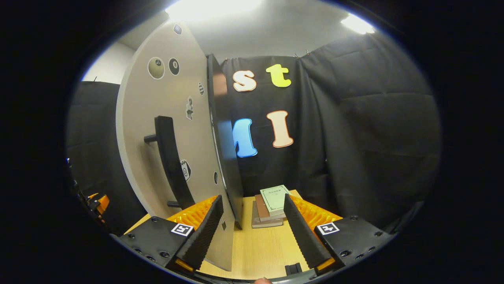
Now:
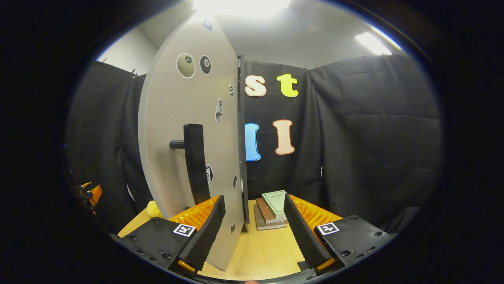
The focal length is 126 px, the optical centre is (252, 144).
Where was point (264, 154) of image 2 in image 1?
[260, 148]
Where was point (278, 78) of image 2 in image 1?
[267, 70]
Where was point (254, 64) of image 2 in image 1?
[241, 59]
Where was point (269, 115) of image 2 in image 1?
[262, 108]
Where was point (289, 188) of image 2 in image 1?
[293, 183]
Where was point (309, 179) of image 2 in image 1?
[313, 171]
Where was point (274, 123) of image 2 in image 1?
[268, 115]
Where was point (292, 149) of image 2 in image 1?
[290, 140]
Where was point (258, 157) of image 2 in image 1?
[254, 152]
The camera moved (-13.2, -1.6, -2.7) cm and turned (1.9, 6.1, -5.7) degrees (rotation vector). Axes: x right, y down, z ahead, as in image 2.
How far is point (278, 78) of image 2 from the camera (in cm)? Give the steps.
Match in image 1: (267, 70)
Lens distortion: too large to triangulate
Depth: about 99.2 cm
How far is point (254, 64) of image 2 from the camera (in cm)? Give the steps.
Match in image 1: (241, 59)
Lens distortion: too large to triangulate
Depth: about 96.6 cm
